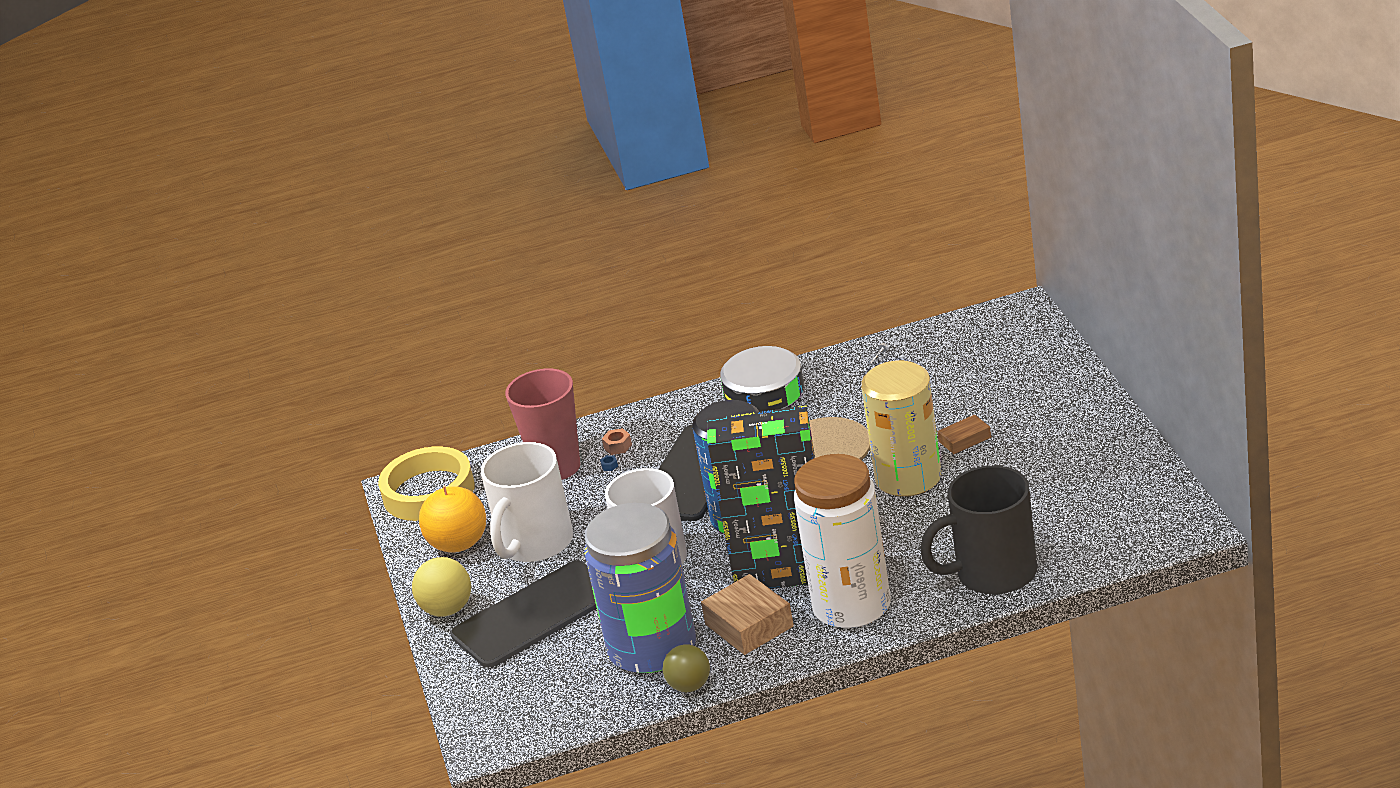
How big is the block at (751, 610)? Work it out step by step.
Real size ~ 6.6 cm
Edges: (716, 631), (778, 595)
Size in the image = sqrt((778 - 716)**2 + (631 - 595)**2) = 72 px
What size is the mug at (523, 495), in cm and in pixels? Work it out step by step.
Real size ~ 11.8 cm
Edges: (512, 444), (537, 560)
Size in the image = sqrt((537 - 512)**2 + (560 - 444)**2) = 119 px
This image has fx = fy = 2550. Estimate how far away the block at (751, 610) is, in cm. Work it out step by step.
Distance = focal length * real size / size in the image = 2550 * 6.6 / 72 = 233.8 cm
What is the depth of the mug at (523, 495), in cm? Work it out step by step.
Distance = focal length * real size / size in the image = 2550 * 11.8 / 119 = 252.9 cm
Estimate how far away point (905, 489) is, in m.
2.48
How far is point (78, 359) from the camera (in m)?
4.60
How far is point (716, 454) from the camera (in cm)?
231.9
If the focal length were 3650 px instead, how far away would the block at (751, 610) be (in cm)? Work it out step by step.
Distance = focal length * real size / size in the image = 3650 * 6.6 / 72 = 334.6 cm
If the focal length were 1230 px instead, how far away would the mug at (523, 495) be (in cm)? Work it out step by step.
Distance = focal length * real size / size in the image = 1230 * 11.8 / 119 = 122.0 cm
